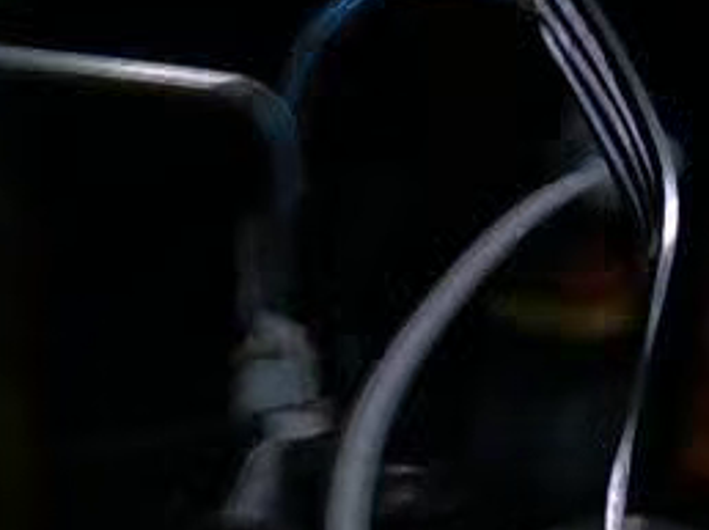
**Say which is nearer to the lens: the surface at 567,344 or the surface at 39,64.**
the surface at 39,64

**What depth does the camera see the surface at 254,525 at (centimetres)? Round it.**
53 cm

**Next, the distance between the surface at 342,501 and the surface at 567,344. Give it in centimetres. Round it.**
29 cm

**Estimate depth: the surface at 70,72. Give it in centimetres. Round it.**
38 cm

**Could you estimate how far the surface at 438,487 is from the camera (centimetres)? Round it.**
63 cm

